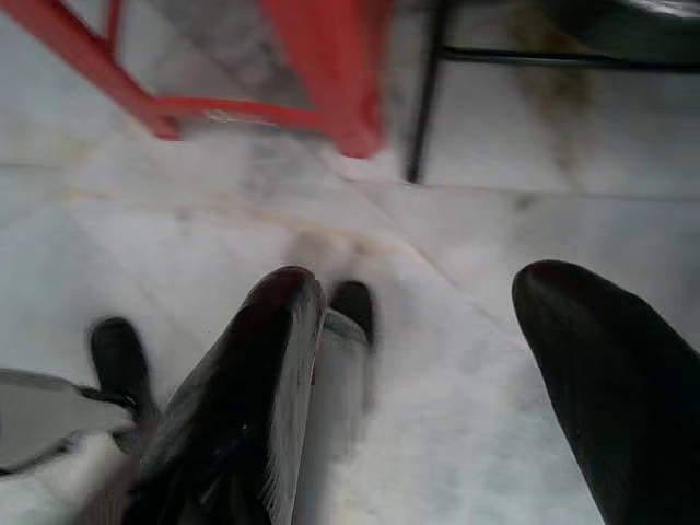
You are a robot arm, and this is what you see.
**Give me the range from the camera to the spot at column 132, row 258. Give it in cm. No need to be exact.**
approx. 65 centimetres

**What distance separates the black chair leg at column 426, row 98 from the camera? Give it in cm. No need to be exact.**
approx. 48 centimetres

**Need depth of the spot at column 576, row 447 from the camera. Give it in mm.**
approx. 79 millimetres

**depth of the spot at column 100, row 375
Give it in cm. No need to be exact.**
approx. 59 centimetres

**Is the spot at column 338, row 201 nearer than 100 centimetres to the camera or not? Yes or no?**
yes

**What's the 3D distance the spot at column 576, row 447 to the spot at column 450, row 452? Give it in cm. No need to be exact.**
approx. 61 centimetres

